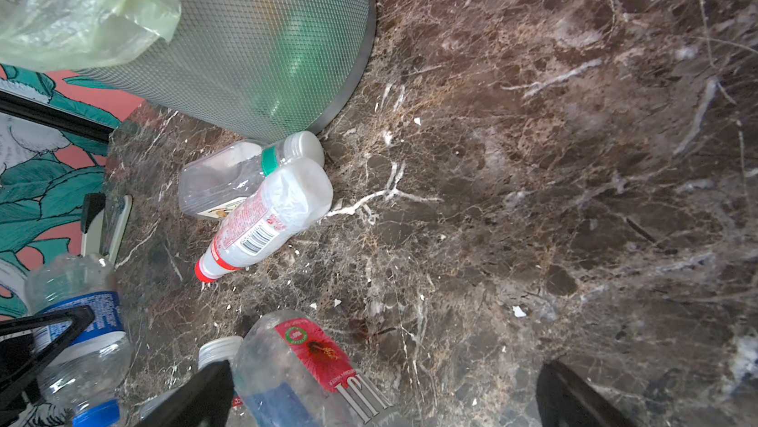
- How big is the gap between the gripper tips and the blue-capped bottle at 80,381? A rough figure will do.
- 34 centimetres
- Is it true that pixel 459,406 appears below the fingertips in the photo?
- yes
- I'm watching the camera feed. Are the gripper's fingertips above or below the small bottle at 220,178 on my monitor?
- below
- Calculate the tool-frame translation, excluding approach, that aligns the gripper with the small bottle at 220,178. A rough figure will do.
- 16 centimetres to the left / 3 centimetres down
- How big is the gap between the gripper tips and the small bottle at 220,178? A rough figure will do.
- 28 centimetres
